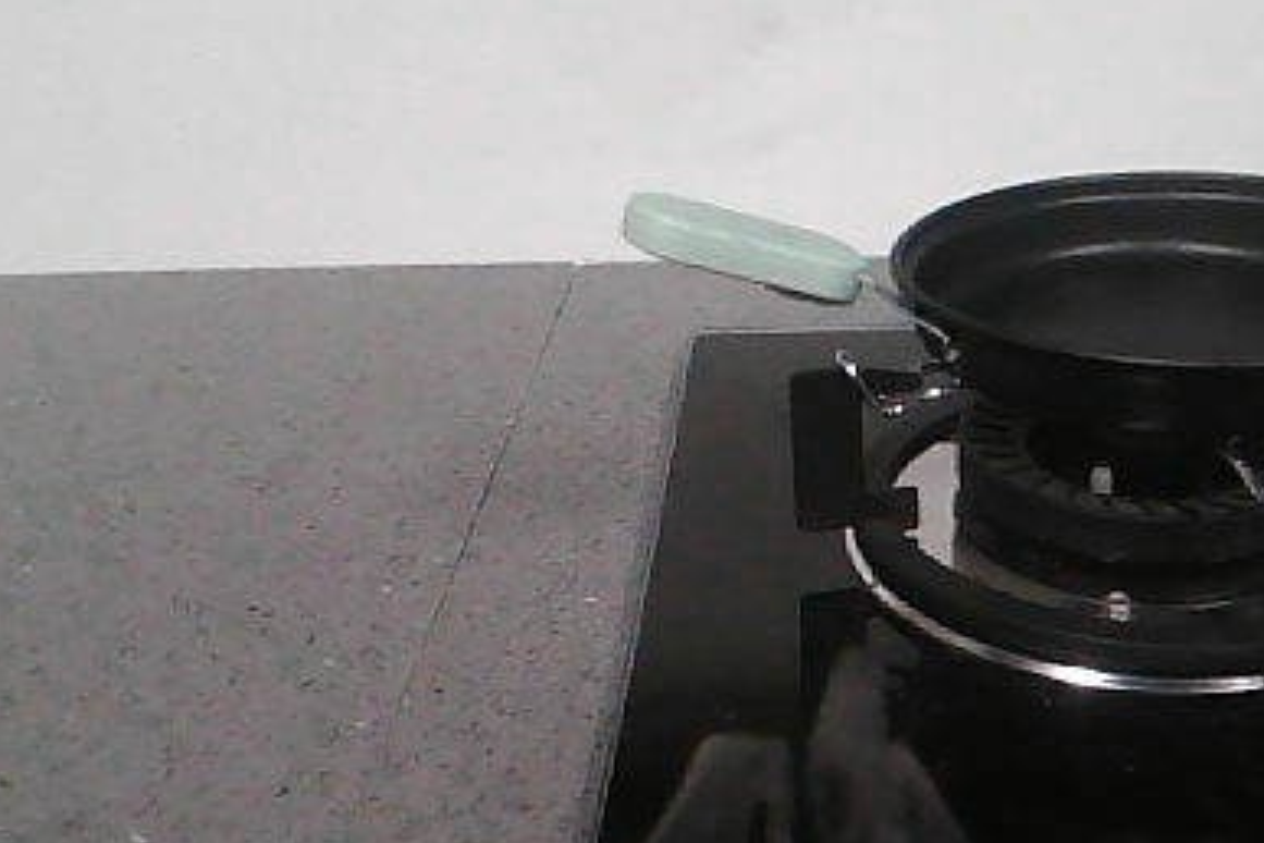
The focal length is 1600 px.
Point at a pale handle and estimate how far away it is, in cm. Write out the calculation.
Position in the image: (743, 243)
Opposite edges: (622, 215), (862, 279)
Span in pixels = √((862 - 622)² + (279 - 215)²) = 248 px
True span ≈ 6.3 cm
Depth = focal length · true span / span in pixels = 1600 · 6.3 / 248 = 40.6 cm
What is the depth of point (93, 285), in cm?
71.8
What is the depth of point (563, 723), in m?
0.412
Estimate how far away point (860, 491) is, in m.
0.459
